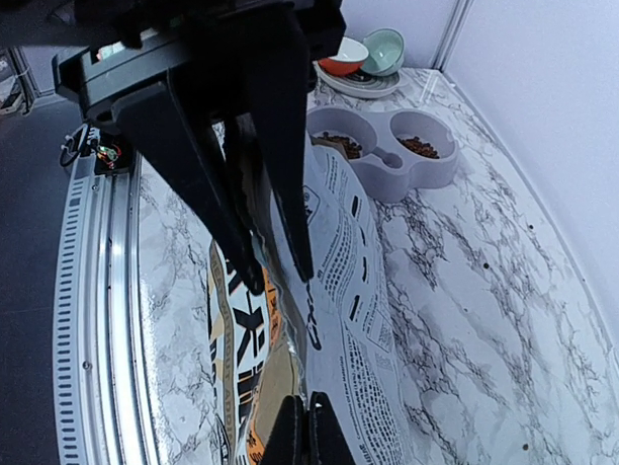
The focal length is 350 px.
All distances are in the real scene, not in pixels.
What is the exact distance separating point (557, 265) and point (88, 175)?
82.1cm

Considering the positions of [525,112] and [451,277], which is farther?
[525,112]

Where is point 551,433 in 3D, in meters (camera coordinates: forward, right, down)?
(0.355, 0.346, 0.282)

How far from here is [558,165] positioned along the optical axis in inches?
21.98

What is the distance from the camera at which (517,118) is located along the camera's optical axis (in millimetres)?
640

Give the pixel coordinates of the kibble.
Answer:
[421, 147]

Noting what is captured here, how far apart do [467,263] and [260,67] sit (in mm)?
482

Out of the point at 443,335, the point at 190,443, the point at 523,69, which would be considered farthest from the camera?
the point at 523,69

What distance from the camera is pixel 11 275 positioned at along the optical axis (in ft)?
1.234

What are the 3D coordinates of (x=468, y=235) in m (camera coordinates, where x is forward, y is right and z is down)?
(0.519, 0.254, 0.005)

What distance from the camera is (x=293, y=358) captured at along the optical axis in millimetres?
113

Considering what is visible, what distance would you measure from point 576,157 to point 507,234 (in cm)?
21.9

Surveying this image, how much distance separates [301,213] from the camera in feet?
0.371

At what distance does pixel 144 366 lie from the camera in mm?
353

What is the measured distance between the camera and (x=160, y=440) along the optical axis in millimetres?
311

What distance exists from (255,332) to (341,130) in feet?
1.532

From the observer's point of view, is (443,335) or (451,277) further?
(451,277)

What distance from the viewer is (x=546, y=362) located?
41.5 centimetres
